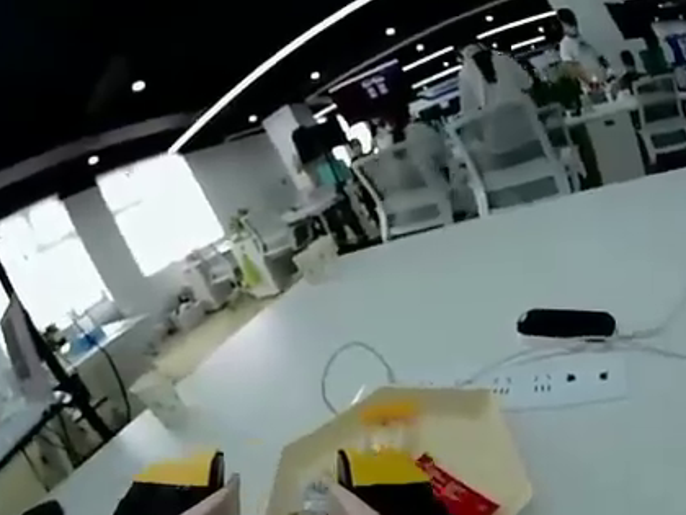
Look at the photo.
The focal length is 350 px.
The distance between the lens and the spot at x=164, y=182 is 485.4cm.
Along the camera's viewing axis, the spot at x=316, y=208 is 371.2cm out.
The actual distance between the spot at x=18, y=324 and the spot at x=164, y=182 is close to 501.7cm.
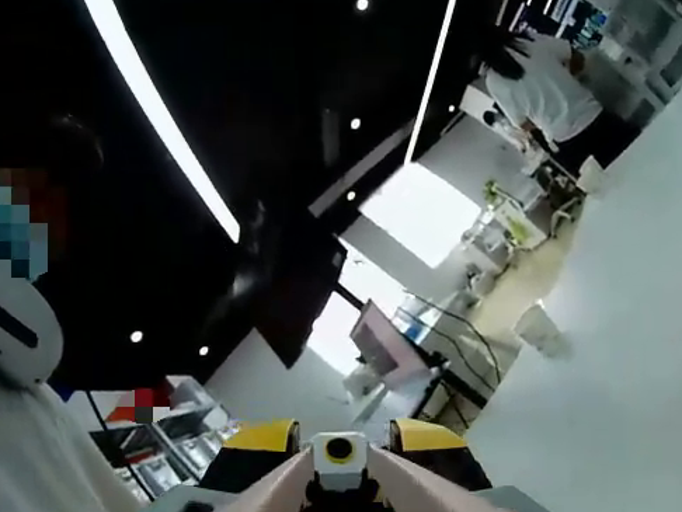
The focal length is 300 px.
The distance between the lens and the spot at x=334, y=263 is 57.6cm.
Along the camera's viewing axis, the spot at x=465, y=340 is 207.8cm out.
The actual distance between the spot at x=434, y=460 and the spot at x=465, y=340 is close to 228.5cm.
